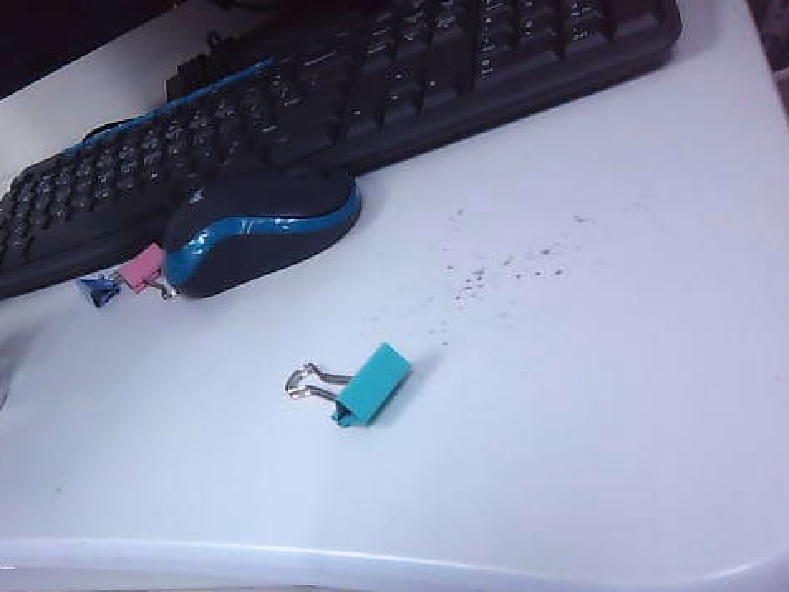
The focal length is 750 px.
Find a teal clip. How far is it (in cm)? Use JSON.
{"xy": [385, 372], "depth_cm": 23.4}
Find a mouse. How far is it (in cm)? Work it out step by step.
Pixel: (249, 224)
Opposite edges: (166, 255), (354, 182)
Size in the image = sqrt((354 - 166)^2 + (255 - 182)^2) = 202 px
Actual size: about 9.1 cm
Distance = focal length * actual size / size in the image = 750 * 9.1 / 202 = 33.8 cm
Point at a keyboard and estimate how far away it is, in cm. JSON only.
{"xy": [388, 82], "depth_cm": 37.4}
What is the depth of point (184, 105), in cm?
49.3
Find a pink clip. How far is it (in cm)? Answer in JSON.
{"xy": [141, 269], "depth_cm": 40.3}
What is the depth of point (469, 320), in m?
0.250
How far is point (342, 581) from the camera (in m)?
0.209
